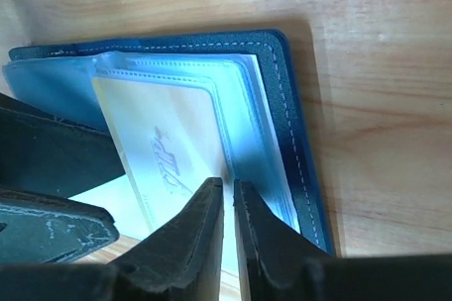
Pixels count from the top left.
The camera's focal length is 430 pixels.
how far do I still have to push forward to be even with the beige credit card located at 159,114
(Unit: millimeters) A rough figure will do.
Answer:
21 mm
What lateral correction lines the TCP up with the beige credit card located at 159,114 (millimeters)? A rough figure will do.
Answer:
left by 21 mm
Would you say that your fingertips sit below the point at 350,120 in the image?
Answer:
yes
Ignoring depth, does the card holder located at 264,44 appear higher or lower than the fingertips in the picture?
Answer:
higher
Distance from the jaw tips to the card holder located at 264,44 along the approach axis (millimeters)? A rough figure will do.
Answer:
12 mm
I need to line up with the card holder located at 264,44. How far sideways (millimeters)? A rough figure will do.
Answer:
right by 14 mm
